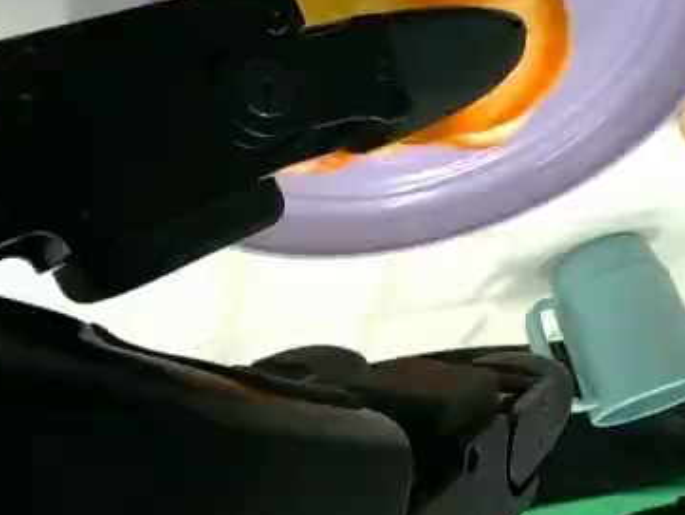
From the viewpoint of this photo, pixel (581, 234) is 16.6 in away.
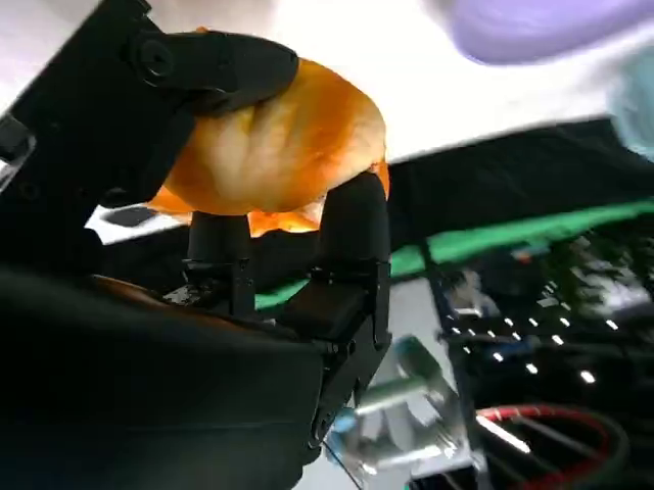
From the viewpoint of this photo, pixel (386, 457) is 59.7 in away.
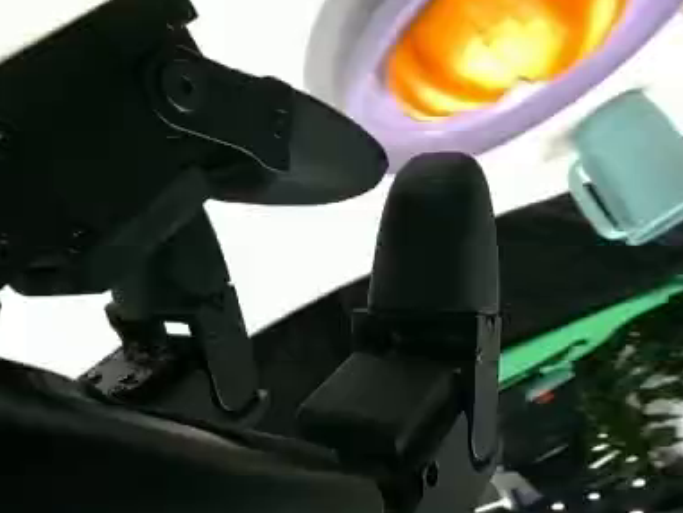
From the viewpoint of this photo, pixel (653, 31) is 14.3 in away.
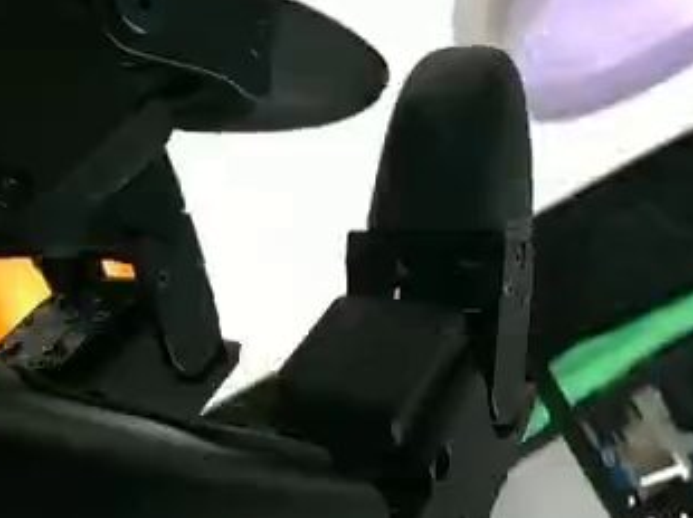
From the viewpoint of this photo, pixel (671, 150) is 38.5 in away.
